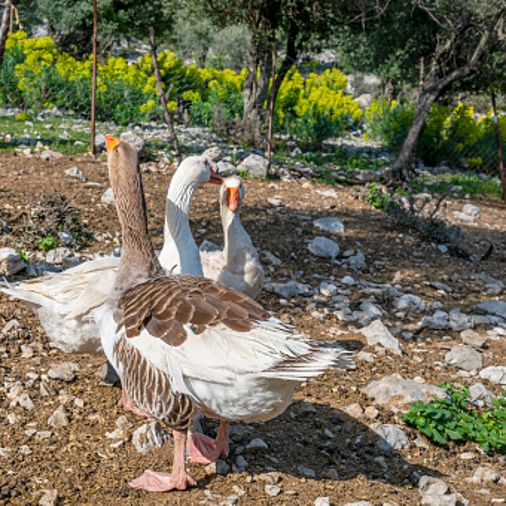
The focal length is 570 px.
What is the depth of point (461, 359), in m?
4.66
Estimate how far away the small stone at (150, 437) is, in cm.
329.3
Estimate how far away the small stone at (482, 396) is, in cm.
405.9
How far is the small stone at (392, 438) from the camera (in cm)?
352.0
